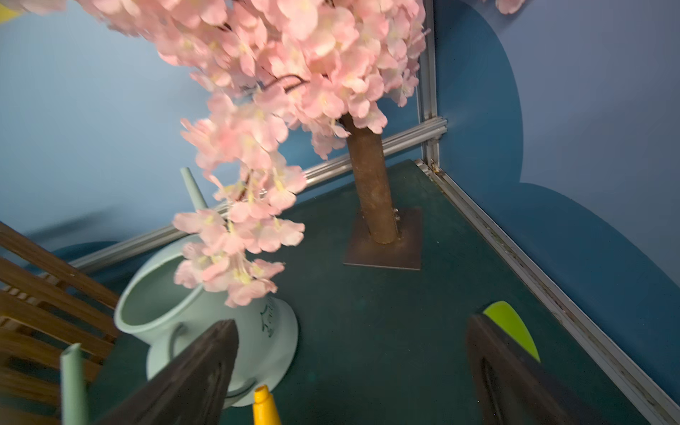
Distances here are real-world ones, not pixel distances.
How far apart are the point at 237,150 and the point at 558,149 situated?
1.267ft

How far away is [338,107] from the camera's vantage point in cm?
21.9

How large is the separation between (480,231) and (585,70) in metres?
0.266

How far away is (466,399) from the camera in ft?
0.975

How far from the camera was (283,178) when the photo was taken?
20.0cm

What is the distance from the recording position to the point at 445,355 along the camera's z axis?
33.2 centimetres

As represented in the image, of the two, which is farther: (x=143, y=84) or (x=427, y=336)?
(x=143, y=84)

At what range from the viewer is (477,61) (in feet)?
1.265

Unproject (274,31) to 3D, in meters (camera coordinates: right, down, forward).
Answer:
(-0.059, -0.152, 0.209)

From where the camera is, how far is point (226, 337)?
9.4cm

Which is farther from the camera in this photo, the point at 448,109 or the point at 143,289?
the point at 448,109

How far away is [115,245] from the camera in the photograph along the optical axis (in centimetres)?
60.7

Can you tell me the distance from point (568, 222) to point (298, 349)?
16.95 inches

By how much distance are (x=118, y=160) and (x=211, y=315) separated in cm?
47.4

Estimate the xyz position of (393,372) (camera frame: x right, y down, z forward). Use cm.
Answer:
(7.3, 20.2, 33.6)

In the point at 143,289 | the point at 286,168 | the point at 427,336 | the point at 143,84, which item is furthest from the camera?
the point at 143,84

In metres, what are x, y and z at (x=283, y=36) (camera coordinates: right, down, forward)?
(-0.049, -0.141, 0.199)

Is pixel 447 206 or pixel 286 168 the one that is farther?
pixel 447 206

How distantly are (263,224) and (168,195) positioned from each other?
521 millimetres

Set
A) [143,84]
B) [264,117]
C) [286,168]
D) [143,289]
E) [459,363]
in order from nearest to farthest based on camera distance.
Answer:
[264,117] → [286,168] → [143,289] → [459,363] → [143,84]

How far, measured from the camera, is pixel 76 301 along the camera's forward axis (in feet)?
1.497

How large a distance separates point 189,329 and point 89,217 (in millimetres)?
561

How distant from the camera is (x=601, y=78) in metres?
0.236
